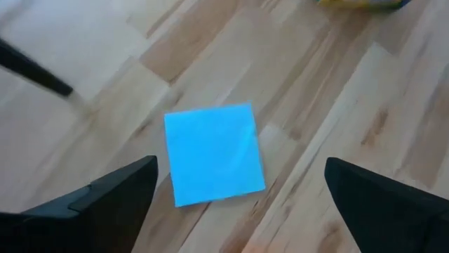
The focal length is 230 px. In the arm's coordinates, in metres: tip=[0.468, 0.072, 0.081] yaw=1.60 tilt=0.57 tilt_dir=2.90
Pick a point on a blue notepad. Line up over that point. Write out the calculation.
Blue notepad: pixel (213, 153)
Where the gripper would land: (222, 170)
Error right in the picture ≈ -0.008 m
Error up in the picture ≈ 0.014 m
Picture right, in the arm's axes = (cos(yaw), sin(yaw)) = (cos(1.60), sin(1.60)) = (-0.029, 1.000)
Picture up, in the arm's axes = (-sin(yaw), cos(yaw)) = (-1.000, -0.029)
Move = error right * picture right + error up * picture up = -0.008 * (-0.029, 1.000) + 0.014 * (-1.000, -0.029) = (-0.014, -0.008) m
Target = tip + move = (0.468, 0.072) + (-0.014, -0.008) = (0.454, 0.064) m
Distance to move = sqrt((-0.014)^2 + (-0.008)^2) = 0.016 m
Lined up before moving (within 0.02 m)? 0.016 < 0.02, so yes
